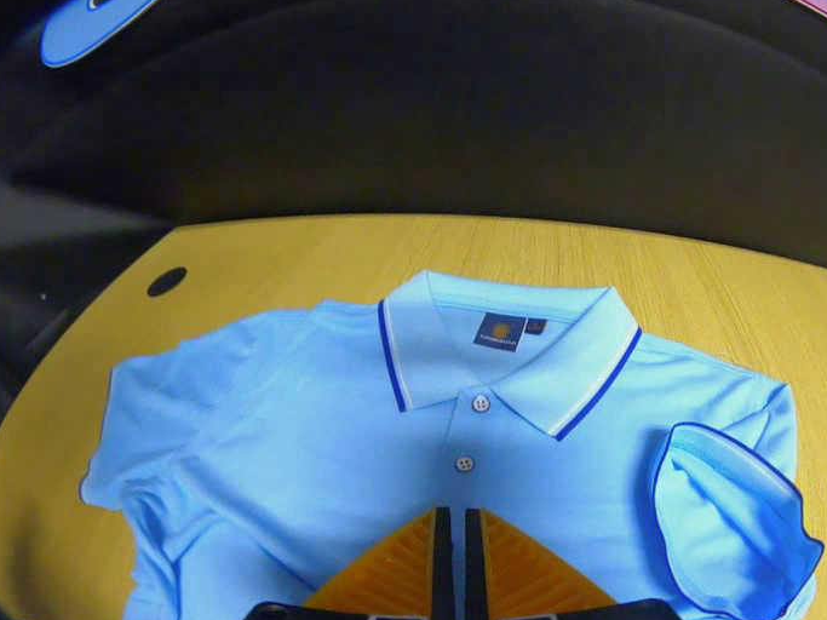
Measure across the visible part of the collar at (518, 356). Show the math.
True size ≈ 15.2 cm
Edge pixels: (383, 345), (623, 366)
Apparent size = √((623 - 383)² + (366 - 345)²) = 241 px
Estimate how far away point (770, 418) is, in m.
0.177
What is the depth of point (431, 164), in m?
0.301
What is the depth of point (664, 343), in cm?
23.5
